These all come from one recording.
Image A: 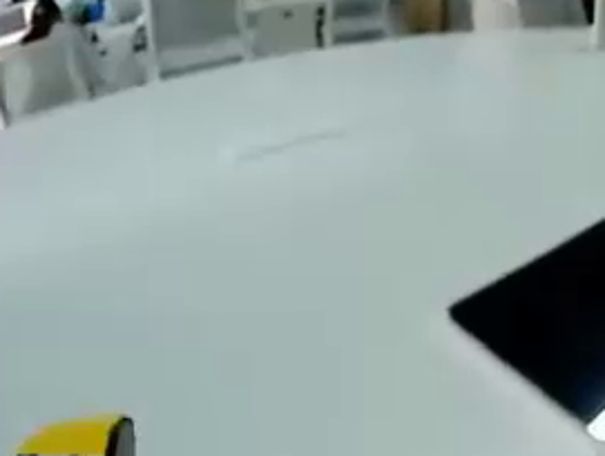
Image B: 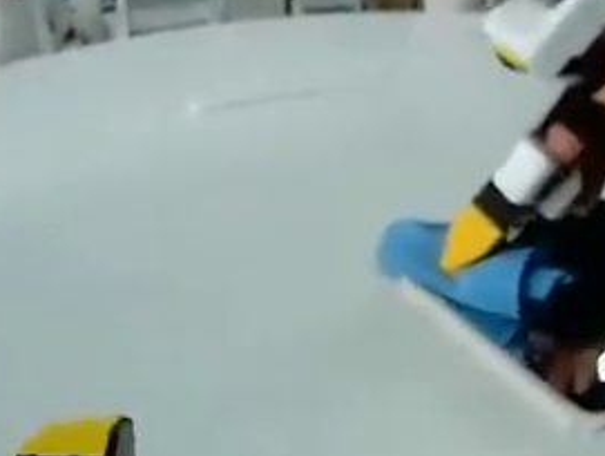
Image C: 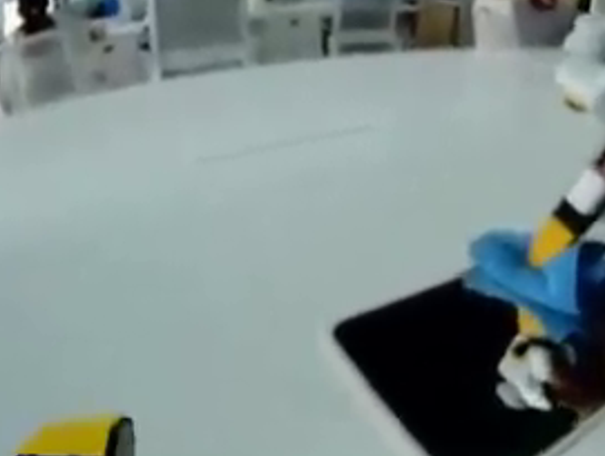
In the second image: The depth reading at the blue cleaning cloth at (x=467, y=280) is 27.0cm.
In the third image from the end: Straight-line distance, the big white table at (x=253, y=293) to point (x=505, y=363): 19.9cm.
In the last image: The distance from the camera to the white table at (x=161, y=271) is 42.1cm.
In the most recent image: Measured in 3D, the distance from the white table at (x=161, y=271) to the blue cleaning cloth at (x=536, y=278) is 32.2cm.
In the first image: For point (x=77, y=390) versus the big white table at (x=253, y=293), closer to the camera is point (x=77, y=390).
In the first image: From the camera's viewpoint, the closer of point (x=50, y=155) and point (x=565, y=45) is point (x=50, y=155).
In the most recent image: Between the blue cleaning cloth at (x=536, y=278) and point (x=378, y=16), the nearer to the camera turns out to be the blue cleaning cloth at (x=536, y=278).
